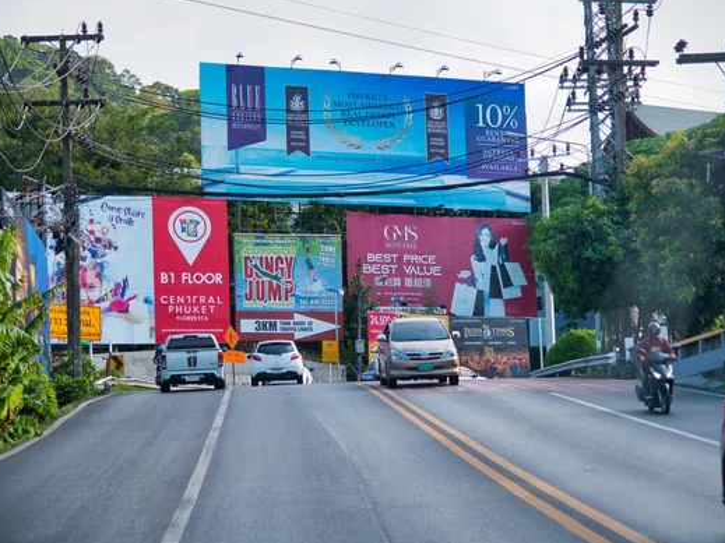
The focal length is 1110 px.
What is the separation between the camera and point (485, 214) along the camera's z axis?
71110 mm

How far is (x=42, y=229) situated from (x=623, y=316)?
60.9ft

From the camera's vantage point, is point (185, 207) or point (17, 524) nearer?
point (17, 524)

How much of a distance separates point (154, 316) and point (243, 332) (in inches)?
206

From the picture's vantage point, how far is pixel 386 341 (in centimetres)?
2790

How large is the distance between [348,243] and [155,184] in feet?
53.5

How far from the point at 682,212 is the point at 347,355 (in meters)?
40.9

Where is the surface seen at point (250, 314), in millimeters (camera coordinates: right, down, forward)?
(-5839, 2263, 58189)

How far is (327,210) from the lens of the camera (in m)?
66.8

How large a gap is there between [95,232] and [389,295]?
54.3ft

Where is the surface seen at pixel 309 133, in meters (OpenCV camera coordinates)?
(-2.75, -7.16, 57.63)

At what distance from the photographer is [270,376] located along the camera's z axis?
121 ft

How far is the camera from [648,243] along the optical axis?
31.3m

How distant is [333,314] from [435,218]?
25.8ft

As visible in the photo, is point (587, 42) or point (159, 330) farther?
point (159, 330)

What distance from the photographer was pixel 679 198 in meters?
29.2

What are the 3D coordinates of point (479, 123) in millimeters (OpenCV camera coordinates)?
(6540, -8253, 61939)

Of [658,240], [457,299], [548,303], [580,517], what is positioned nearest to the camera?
[580,517]

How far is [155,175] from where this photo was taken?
71.3 m

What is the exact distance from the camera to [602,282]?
121 ft

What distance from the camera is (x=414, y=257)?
61.3 m

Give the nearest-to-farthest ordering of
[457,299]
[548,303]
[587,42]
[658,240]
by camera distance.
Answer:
[658,240]
[587,42]
[548,303]
[457,299]
